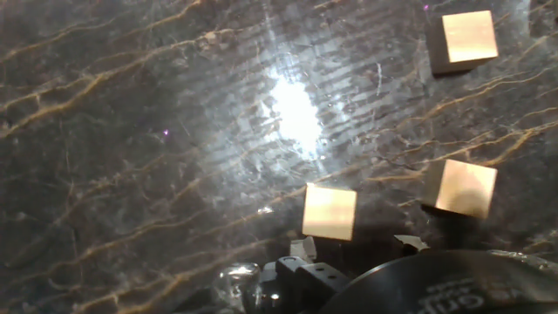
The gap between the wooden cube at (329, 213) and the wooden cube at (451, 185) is 5 centimeters.
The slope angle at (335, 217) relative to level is 3°.
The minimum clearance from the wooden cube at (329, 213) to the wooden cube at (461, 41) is 10 centimeters.
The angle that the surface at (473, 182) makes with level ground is 3°.
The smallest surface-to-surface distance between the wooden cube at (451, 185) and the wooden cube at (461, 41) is 6 centimeters.
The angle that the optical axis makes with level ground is 87°.
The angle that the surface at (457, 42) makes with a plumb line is 89°.
